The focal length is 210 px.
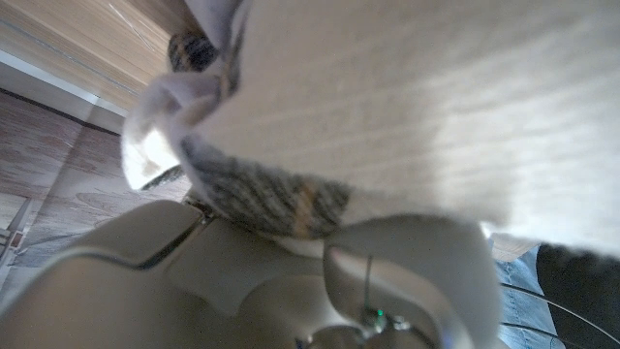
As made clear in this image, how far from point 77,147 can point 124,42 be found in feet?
1.17

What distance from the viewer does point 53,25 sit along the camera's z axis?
0.652ft

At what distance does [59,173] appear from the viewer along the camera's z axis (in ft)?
1.26

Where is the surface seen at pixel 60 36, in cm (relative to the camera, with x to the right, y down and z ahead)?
(-24.8, -13.4, 21.7)

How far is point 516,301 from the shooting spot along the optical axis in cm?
96.5

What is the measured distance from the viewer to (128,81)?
0.28m

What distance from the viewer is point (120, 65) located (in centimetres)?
23.4

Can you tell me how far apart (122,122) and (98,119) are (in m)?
0.04

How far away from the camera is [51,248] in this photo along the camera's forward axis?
0.37m

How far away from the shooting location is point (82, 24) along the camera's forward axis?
0.18m

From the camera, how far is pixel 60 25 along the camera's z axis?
194 mm

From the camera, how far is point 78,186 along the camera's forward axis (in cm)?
40.0

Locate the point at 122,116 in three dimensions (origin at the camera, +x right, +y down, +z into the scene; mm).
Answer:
(-387, -123, 453)

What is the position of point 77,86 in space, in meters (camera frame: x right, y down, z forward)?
(-0.426, -0.161, 0.402)

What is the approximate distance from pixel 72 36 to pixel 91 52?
0.02 metres
